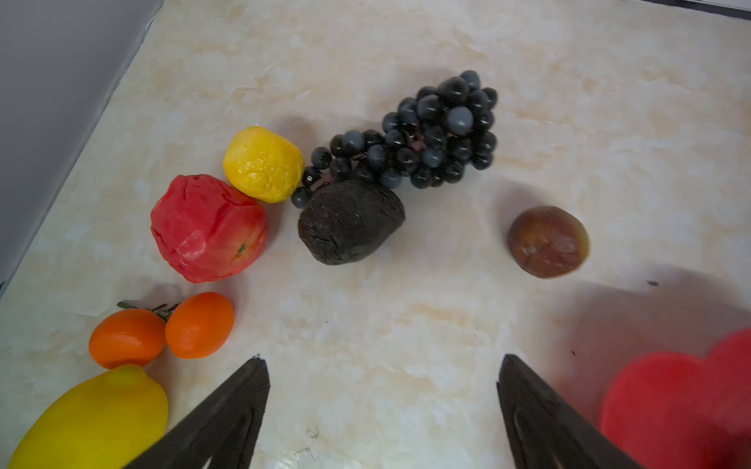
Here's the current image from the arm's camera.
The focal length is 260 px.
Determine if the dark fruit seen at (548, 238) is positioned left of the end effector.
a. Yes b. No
b
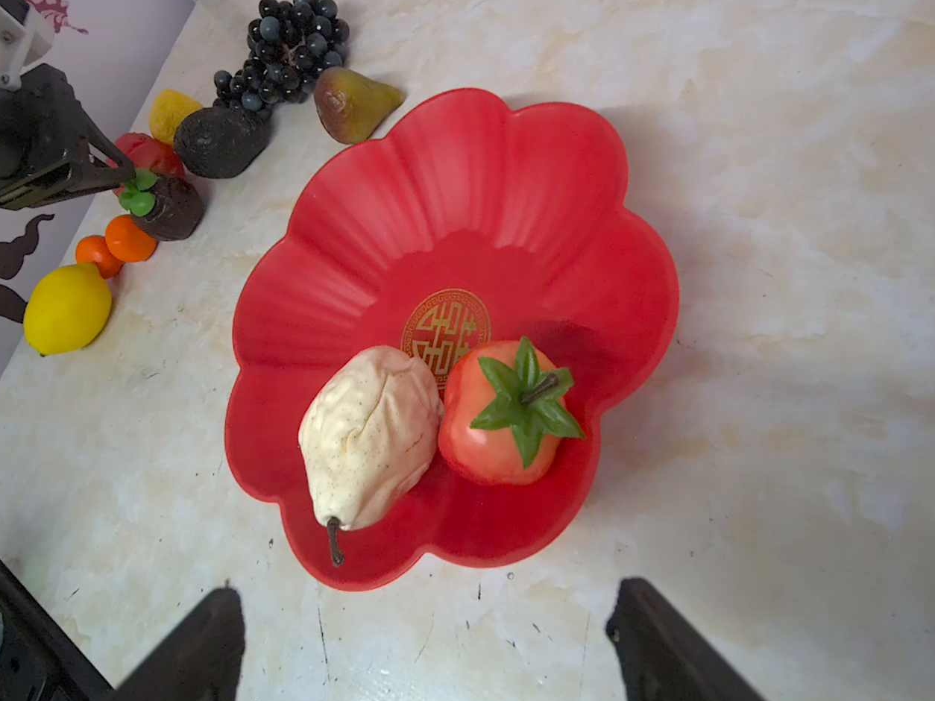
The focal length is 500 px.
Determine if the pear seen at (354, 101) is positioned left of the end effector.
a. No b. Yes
b
